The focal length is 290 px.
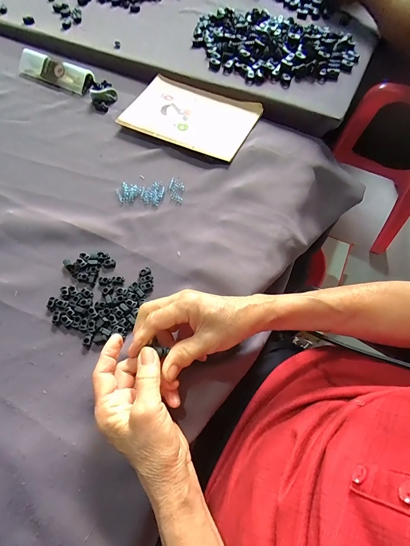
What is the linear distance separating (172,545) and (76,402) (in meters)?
0.154

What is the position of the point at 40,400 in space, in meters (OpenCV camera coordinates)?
(-0.170, 0.132, 0.295)

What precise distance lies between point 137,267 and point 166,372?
153 millimetres

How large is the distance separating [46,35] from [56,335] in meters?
0.651

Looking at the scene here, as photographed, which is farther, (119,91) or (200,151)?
(119,91)

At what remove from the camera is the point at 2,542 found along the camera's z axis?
24.1cm

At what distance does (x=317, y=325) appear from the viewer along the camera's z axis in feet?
0.998

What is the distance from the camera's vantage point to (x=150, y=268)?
0.363 metres

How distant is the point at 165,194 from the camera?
1.383 feet

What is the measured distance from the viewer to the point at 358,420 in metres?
0.248

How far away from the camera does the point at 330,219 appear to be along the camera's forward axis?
18.64 inches

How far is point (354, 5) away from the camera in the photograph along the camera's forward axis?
582mm

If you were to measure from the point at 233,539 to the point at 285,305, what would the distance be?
209 mm

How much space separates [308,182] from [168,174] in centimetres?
21.5

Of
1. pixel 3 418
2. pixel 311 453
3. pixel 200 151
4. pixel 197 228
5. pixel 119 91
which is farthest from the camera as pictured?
pixel 119 91

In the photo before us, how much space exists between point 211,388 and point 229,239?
0.184m

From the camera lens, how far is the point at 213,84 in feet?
1.650

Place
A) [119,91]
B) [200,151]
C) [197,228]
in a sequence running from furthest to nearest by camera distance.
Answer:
[119,91] > [200,151] > [197,228]

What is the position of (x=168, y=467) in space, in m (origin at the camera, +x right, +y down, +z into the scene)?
(-0.028, 0.147, 0.216)

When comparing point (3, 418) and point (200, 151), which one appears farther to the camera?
point (200, 151)

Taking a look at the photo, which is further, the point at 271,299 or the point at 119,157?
the point at 119,157

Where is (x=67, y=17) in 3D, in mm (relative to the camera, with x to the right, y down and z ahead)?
(-298, -556, 621)

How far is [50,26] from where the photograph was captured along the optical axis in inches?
24.06
